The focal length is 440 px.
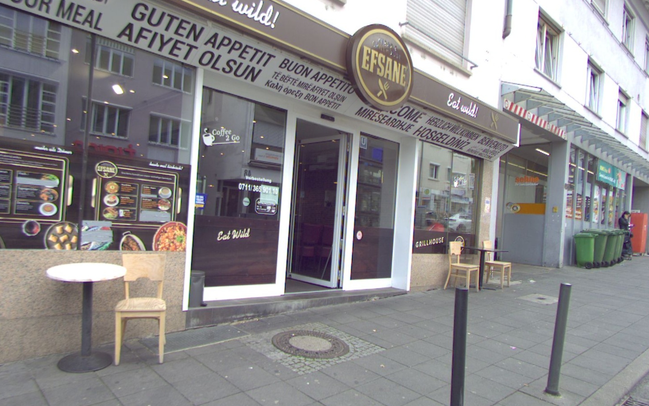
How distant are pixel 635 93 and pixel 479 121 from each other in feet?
43.9

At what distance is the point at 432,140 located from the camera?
8.03 metres

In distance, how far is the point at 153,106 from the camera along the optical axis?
6.73m

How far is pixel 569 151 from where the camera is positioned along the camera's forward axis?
14.7 meters

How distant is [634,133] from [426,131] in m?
14.3

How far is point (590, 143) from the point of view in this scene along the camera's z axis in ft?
45.7

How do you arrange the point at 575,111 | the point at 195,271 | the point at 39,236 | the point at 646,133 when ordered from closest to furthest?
the point at 39,236 < the point at 195,271 < the point at 575,111 < the point at 646,133

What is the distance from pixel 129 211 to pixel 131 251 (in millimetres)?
363

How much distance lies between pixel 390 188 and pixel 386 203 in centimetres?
25

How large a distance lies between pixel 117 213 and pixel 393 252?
4759 millimetres

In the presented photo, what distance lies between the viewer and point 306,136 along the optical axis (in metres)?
8.96

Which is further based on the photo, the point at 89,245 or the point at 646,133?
the point at 646,133

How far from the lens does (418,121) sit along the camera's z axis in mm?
7112

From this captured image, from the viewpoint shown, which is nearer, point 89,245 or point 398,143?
point 89,245

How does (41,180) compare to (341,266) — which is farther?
(341,266)

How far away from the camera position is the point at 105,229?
3.90 metres

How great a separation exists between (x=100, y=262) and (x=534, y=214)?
12.4 meters

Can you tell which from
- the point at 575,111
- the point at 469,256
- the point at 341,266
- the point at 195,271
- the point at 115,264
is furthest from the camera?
the point at 575,111

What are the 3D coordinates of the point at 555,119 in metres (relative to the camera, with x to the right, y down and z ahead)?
(5.78, -2.02, 11.81)

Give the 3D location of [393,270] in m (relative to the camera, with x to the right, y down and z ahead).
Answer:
(1.13, 1.07, 7.46)

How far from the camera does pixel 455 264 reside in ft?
26.4

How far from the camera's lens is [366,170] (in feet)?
36.5

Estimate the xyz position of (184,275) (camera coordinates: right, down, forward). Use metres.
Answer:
(-1.44, 0.72, 4.43)
